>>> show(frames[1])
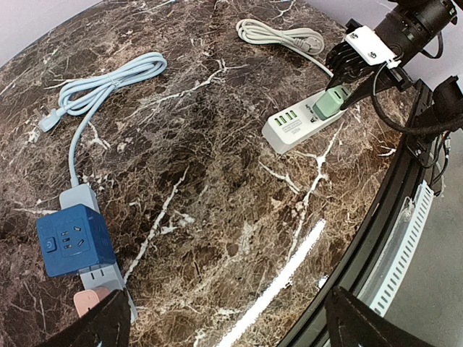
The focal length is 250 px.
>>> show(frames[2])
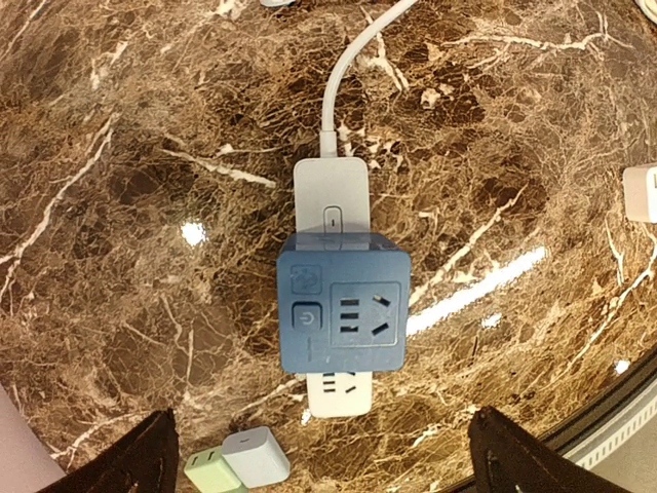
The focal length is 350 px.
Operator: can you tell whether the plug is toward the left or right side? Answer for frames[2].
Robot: Left.
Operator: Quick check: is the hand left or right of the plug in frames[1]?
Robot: Right.
